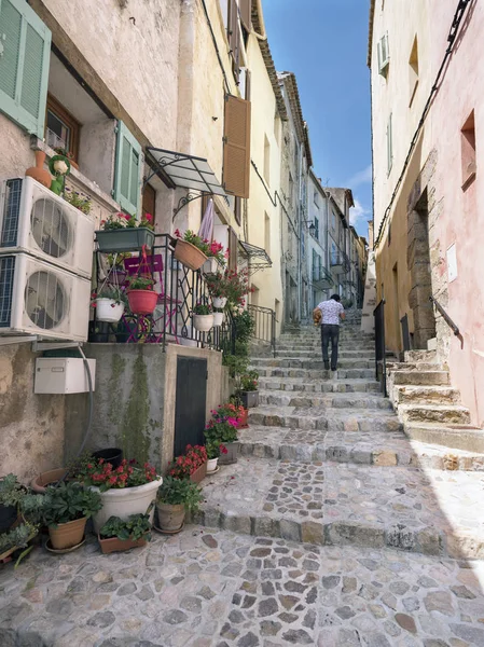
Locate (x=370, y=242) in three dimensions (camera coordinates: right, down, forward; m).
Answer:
(5.90, -3.74, 17.31)

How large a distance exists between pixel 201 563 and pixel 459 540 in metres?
1.79

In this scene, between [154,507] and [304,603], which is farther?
[154,507]

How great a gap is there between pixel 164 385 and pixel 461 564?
8.34 feet

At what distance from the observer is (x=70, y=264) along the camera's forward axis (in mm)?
2984

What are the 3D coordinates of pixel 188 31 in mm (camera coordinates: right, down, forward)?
(-905, -4899, 6328)

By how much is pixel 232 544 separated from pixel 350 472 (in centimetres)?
164

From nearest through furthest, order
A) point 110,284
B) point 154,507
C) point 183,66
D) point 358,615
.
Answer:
point 358,615, point 154,507, point 110,284, point 183,66

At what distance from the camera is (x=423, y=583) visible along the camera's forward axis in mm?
2330

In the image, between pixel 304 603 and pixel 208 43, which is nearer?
pixel 304 603

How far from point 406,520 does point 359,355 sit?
628 centimetres

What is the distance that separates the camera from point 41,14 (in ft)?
10.9

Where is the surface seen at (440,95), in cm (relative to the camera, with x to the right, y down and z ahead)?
(289, -332, 549)

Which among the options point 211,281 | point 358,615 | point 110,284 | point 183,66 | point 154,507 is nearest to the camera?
point 358,615

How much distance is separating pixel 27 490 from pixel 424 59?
833 centimetres

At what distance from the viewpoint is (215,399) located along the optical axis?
16.0ft

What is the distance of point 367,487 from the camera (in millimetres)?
3537

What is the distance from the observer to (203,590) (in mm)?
2287

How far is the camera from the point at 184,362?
150 inches

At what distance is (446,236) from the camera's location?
535 centimetres

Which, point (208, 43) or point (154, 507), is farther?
point (208, 43)

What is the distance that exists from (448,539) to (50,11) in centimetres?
546

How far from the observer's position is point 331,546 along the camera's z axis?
279cm
